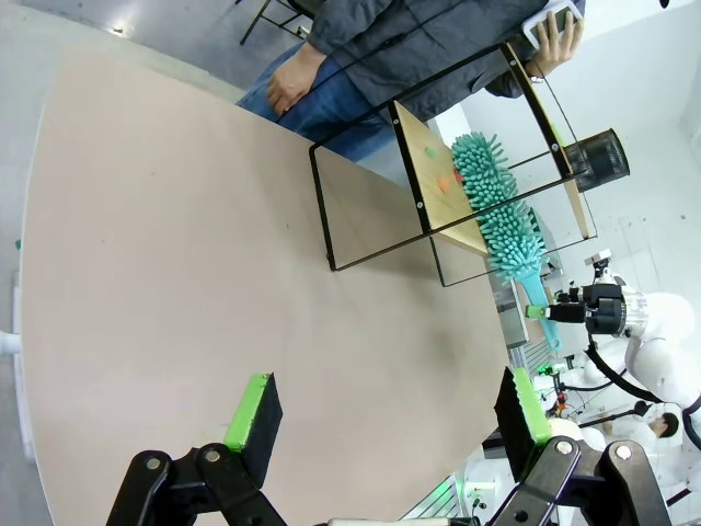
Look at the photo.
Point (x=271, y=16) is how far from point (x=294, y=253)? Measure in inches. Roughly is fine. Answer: about 88 inches
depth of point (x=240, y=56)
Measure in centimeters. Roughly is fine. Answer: about 177 centimeters
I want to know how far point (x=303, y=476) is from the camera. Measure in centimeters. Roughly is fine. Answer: about 40 centimeters
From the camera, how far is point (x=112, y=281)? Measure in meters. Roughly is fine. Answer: about 0.30 meters
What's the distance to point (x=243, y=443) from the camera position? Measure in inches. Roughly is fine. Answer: about 4 inches
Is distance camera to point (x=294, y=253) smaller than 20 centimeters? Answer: no
